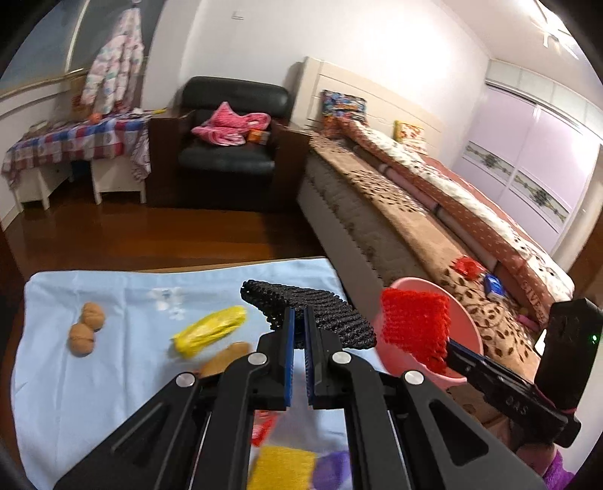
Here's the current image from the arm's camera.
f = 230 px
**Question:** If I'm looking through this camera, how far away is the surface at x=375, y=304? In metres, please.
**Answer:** About 0.774 metres.

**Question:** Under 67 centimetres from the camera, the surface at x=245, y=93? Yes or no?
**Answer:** no

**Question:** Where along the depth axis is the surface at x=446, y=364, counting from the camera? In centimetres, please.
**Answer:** The camera is 14.7 centimetres from the surface at x=446, y=364.

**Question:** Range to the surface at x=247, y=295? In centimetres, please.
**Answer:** Roughly 16.6 centimetres.

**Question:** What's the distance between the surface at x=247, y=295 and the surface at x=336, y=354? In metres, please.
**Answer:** Roughly 0.101 metres.

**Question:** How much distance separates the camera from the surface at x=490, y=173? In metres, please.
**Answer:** I'd estimate 1.957 metres.

